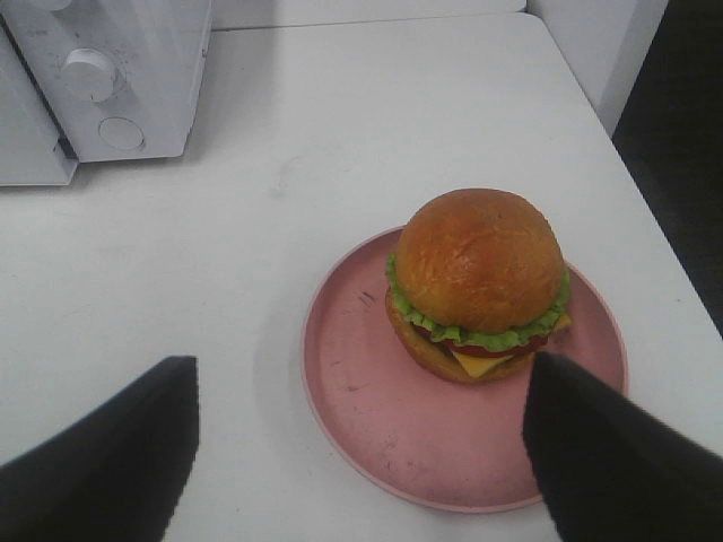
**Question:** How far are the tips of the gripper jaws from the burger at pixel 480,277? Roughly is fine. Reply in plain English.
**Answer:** About 196 millimetres.

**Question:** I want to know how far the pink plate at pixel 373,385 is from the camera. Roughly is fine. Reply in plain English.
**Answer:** 364 millimetres from the camera.

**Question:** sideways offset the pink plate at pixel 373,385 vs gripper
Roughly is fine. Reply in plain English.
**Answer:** Roughly 12 millimetres to the right.

